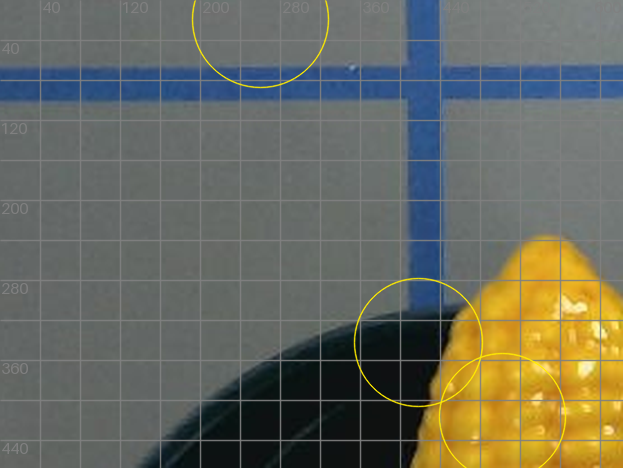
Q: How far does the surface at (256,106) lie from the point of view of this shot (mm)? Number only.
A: 304
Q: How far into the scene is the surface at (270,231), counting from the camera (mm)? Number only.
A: 299
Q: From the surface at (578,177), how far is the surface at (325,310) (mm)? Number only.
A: 81
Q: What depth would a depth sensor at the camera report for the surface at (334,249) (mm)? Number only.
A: 295
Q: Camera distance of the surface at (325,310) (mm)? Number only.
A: 293
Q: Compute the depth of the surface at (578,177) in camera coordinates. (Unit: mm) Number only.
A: 289
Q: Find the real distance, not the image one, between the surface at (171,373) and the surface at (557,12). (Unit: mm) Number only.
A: 152
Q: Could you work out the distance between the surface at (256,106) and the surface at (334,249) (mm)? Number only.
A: 48
